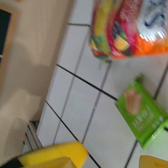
What is the depth gap between the gripper fingertips and the green snack packet at (143,112), along the approach direction only in centimeters? Use a full sentence.
Answer: In the gripper's forward direction, the gap from the tips to the green snack packet at (143,112) measures 9.6 centimetres.
Where is the green snack packet at (143,112) left-right relative to the gripper fingers, and how far in centimeters? Use a full sentence.
Answer: The sideways correction needed to align the end effector with the green snack packet at (143,112) is 4.3 centimetres right.
